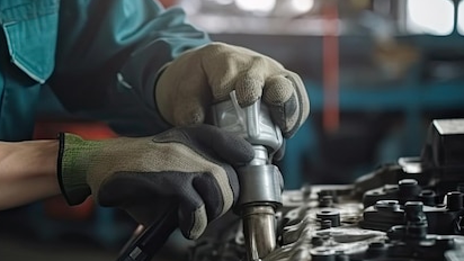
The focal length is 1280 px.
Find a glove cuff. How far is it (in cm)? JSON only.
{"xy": [73, 167], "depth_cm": 131.4}
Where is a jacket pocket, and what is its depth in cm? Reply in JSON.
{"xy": [32, 36], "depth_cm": 160.2}
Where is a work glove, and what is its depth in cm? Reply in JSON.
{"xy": [157, 174], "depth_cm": 125.2}
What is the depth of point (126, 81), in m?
1.66
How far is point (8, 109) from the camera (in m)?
1.61
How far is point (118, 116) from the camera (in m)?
1.72
